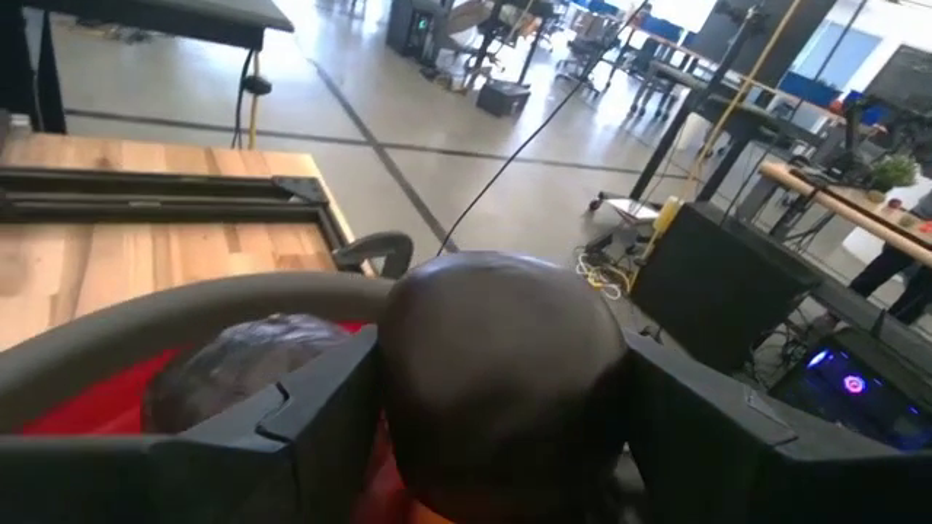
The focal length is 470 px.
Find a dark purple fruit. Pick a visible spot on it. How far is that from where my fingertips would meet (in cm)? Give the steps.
Where the fingertips would meet: at (508, 346), depth ≈ 10.9 cm
Dark purple fruit: at (501, 363), depth ≈ 8.1 cm
Ahead = object depth − fingertip depth = 8.1 − 10.9 = -2.8 cm
Right of the fingertips ≈ -0.4 cm
Down from the fingertips ≈ -0.2 cm
Distance = √(ahead² + right² + down²) = √((-2.8)² + (-0.4)² + (-0.2)²) = 2.8 cm
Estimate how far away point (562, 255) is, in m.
2.63
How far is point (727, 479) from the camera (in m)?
0.07
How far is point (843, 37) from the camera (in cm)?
391.8
